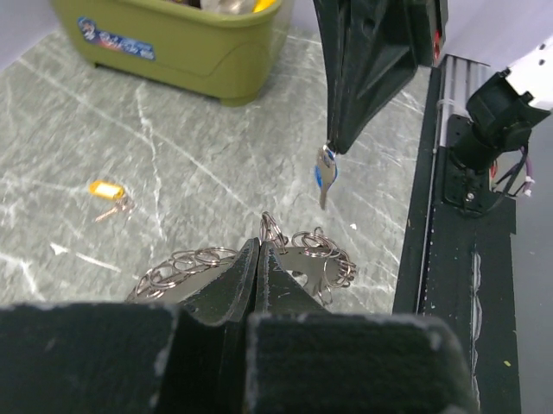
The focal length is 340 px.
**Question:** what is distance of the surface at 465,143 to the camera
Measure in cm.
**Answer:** 52.2 centimetres

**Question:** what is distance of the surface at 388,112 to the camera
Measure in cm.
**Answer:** 60.4 centimetres

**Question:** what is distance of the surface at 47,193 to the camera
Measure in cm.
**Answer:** 45.6 centimetres

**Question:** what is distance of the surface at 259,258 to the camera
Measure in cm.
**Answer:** 12.1 centimetres

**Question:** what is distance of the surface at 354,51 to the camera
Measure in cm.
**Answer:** 19.6 centimetres

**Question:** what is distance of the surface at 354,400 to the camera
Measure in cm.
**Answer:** 2.8 centimetres

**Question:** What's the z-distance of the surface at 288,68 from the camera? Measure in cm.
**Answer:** 64.0 centimetres

